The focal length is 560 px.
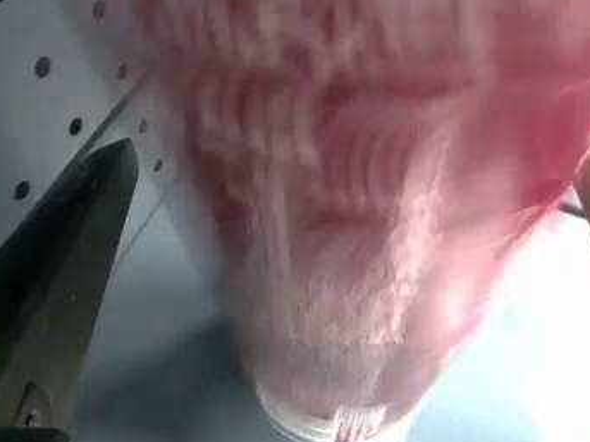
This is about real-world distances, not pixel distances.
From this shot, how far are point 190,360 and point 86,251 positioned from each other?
98 mm

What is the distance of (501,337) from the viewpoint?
19.6 cm

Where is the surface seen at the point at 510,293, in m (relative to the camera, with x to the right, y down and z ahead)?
(0.079, 0.026, 0.206)

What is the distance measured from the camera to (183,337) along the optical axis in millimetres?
192

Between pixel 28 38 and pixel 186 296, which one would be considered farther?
pixel 186 296

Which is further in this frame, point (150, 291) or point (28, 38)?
point (150, 291)

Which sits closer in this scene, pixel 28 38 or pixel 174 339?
pixel 28 38

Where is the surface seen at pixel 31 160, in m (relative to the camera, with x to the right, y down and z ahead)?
(-0.071, -0.016, 0.154)

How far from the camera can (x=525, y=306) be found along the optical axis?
203 mm

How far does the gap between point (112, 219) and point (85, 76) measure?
0.227ft

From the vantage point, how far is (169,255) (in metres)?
0.209

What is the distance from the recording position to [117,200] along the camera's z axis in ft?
0.370

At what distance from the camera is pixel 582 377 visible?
7.45 inches

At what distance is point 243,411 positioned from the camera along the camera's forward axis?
180 millimetres

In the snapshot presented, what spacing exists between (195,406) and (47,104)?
0.329ft

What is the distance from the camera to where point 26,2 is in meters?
0.132
